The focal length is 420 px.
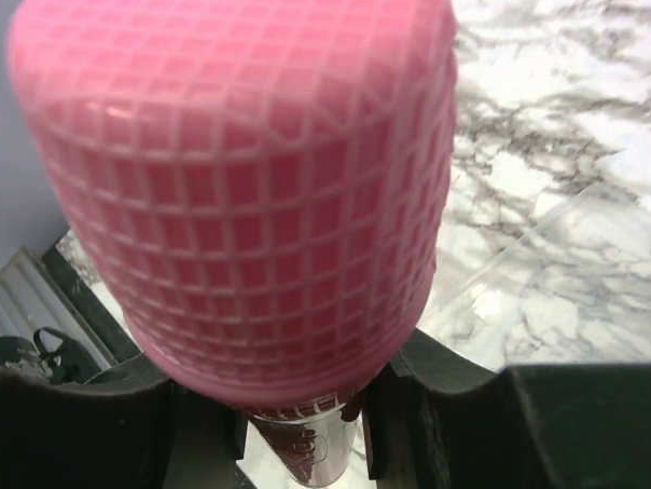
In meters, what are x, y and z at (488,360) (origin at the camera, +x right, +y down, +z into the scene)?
(0.129, 0.092, 0.335)

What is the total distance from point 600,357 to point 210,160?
35.6 centimetres

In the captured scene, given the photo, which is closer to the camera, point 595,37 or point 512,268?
point 512,268

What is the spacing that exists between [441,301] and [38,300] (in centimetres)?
49.9

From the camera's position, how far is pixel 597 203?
357 millimetres

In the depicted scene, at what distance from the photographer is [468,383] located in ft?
0.212

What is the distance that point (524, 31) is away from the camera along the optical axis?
1.504ft

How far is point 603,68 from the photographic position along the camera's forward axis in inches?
16.10

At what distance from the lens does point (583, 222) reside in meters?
0.355

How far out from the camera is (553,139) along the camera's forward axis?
0.395 metres

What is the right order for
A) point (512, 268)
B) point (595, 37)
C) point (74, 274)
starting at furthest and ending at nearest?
point (74, 274), point (595, 37), point (512, 268)

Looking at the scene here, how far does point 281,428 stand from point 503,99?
1.406 ft

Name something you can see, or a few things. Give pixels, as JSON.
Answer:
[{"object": "clear plastic sheet", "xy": [558, 272]}]

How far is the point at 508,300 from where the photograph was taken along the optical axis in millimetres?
349

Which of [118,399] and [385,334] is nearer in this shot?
[118,399]

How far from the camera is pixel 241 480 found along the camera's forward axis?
0.359 meters

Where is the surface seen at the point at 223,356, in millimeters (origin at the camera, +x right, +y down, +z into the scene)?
(-15, 17, 64)

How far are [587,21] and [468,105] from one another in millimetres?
153
